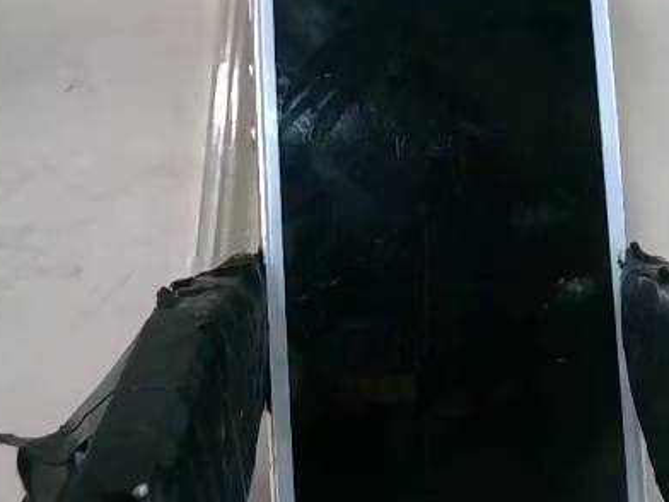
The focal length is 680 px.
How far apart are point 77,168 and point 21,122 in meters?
0.012

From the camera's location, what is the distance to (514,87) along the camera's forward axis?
100 mm

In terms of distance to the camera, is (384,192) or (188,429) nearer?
(188,429)

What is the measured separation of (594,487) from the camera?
0.096m

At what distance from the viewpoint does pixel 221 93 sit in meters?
0.110

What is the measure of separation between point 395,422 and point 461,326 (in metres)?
0.017

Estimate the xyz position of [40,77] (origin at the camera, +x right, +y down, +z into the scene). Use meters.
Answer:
(-0.047, -0.028, 0.110)

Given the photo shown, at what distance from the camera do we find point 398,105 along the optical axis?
9.9 cm

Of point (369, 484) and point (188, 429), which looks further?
point (369, 484)

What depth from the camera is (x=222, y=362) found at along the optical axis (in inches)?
2.92

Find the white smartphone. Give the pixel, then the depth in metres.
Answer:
(441, 265), 0.097 metres

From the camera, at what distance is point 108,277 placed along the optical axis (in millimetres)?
109

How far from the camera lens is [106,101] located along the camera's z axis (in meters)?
0.110

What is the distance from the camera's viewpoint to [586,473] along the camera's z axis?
96 millimetres

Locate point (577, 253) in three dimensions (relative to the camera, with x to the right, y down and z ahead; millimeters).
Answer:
(36, 0, 98)

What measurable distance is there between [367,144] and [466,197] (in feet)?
0.054

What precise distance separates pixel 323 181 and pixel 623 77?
57mm
